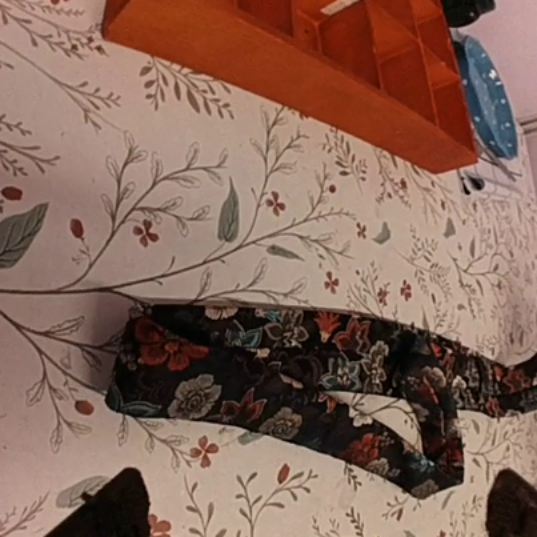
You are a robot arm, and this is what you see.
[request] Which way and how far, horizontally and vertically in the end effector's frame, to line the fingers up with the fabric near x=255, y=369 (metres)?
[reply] left: 0.029 m, down: 0.043 m
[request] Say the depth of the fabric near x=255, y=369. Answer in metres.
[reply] 0.204 m
